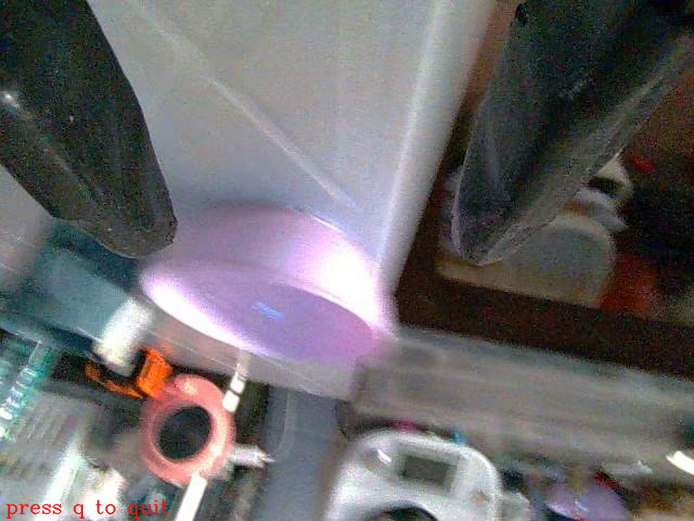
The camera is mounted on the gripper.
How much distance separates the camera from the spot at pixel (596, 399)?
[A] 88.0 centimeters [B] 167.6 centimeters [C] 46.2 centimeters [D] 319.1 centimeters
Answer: C
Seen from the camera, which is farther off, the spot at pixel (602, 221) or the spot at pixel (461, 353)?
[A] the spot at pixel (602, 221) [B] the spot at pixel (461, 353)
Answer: A
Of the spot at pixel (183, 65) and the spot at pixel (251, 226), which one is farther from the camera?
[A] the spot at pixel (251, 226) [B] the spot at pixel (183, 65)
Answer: A
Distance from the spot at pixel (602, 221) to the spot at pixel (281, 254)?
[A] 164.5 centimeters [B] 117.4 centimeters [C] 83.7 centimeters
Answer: C
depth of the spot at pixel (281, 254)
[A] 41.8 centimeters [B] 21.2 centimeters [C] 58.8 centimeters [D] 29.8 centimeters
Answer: B
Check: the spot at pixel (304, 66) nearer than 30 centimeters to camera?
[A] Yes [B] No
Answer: A
